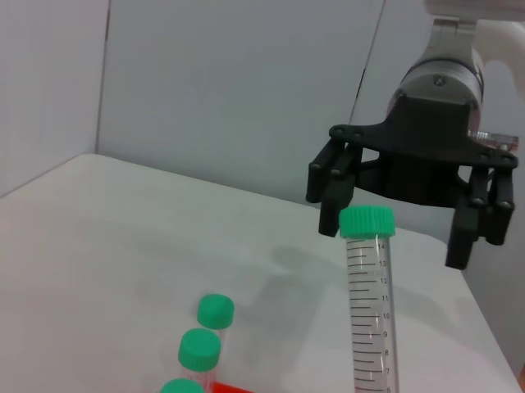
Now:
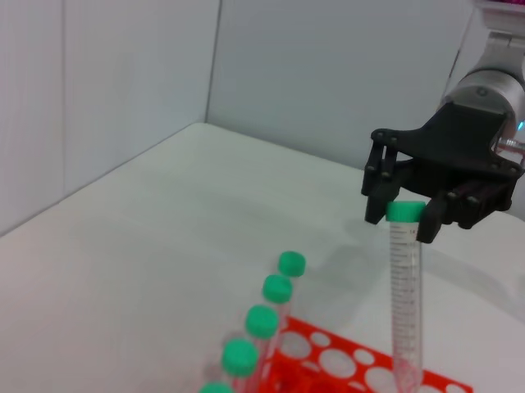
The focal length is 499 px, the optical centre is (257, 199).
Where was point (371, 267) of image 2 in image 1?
[303, 303]
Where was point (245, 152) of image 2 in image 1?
[145, 184]
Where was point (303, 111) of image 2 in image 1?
[208, 137]
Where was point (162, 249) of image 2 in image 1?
[44, 308]
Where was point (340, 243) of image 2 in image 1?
[265, 279]
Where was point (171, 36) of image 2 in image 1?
[47, 50]
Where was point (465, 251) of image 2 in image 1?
[394, 276]
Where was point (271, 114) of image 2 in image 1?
[172, 141]
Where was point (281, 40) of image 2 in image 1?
[179, 60]
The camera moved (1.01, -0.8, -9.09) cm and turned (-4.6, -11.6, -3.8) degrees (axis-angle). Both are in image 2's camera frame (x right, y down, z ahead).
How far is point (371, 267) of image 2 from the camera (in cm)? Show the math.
Same point in image 1: (303, 303)
Lens distortion: small
With the camera's turn undone = (303, 303) rotated by (4.6, 11.6, 3.8) degrees = (401, 271)
Shift in x = 401 - 371 = 30 px
Pixels from centre = 401 - 257 = 144 px
Depth = (focal length * move right - pixels from centre * move ahead) / shift = (499 * 1.01 - 144 * (-9.09)) / 30 = (503.99 - (-1308.96)) / 30 = 1812.95 / 30 = 60.4 cm
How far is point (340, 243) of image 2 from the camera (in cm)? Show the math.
Same point in image 1: (265, 279)
Lens distortion: small
With the camera's turn undone = (265, 279) rotated by (4.6, 11.6, 3.8) degrees = (363, 243)
Shift in x = 363 - 340 = 23 px
Pixels from centre = 363 - 257 = 106 px
Depth = (focal length * move right - pixels from centre * move ahead) / shift = (499 * 1.01 - 106 * (-9.09)) / 23 = (503.99 - (-963.54)) / 23 = 1467.53 / 23 = 63.8 cm
